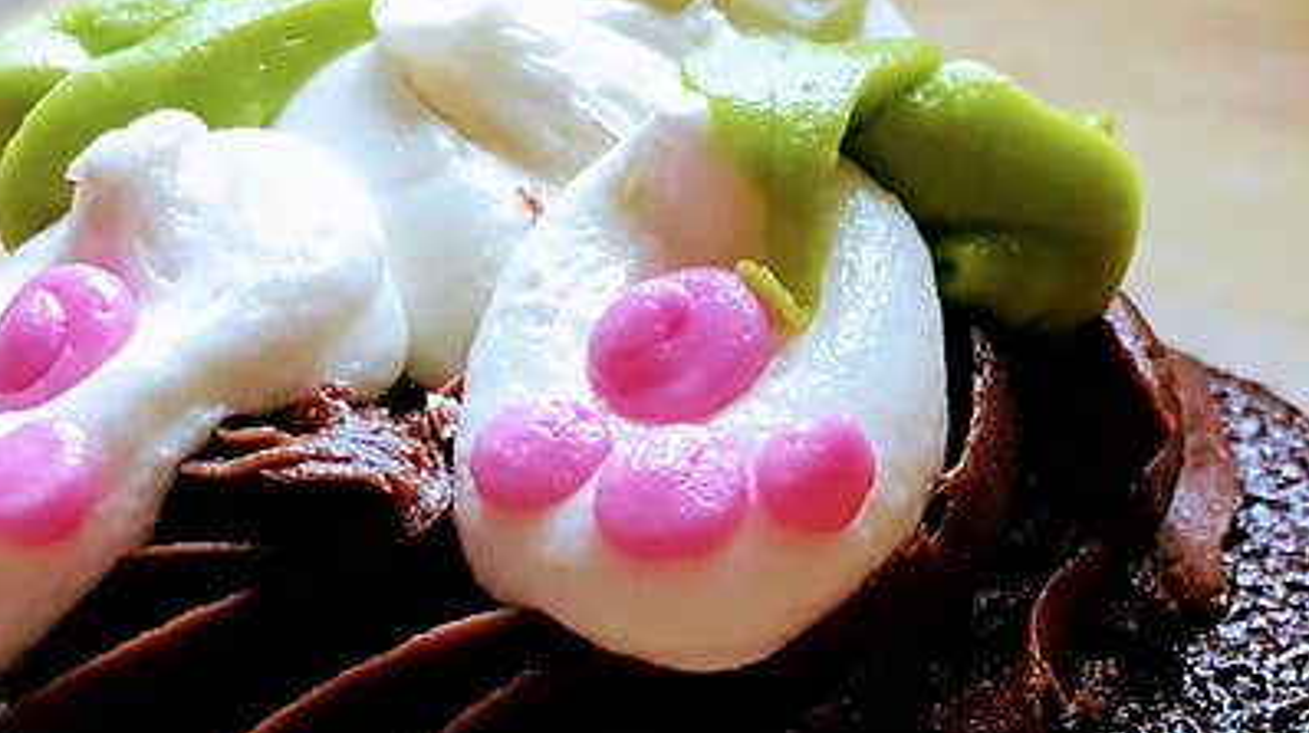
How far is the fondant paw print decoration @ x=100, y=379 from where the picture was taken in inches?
About 6 in.
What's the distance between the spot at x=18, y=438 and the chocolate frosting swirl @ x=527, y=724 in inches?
They're about 1 in apart.
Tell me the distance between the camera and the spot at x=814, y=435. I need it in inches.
The depth is 6 in.
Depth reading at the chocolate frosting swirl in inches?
About 6 in from the camera.
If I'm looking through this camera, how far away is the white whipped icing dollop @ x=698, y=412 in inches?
Close to 6 in.
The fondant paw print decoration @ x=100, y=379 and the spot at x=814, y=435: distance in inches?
Approximately 1 in.
